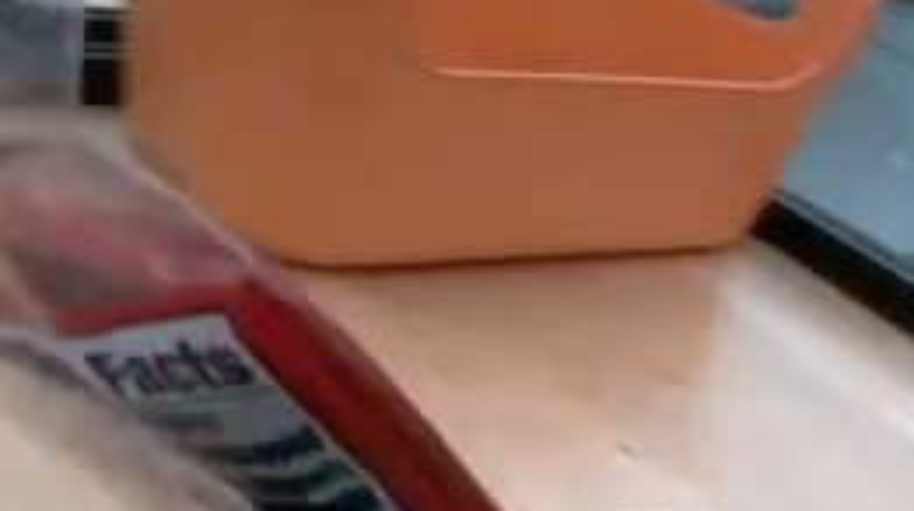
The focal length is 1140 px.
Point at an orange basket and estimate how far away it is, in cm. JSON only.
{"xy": [495, 43], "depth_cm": 52.3}
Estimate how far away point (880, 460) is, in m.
0.34
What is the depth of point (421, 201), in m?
0.36
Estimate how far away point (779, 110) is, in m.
0.40
